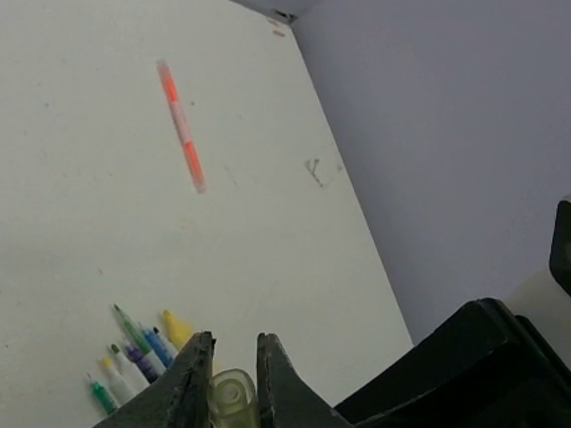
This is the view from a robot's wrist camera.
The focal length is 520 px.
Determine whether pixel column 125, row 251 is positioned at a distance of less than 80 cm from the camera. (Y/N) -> Y
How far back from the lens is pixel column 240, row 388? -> about 13 cm
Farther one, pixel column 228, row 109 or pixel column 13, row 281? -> pixel column 228, row 109
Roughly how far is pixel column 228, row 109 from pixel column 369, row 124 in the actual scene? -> about 29 cm
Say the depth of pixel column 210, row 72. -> about 63 cm
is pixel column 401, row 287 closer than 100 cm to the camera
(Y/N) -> Y
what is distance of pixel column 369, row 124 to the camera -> about 83 cm
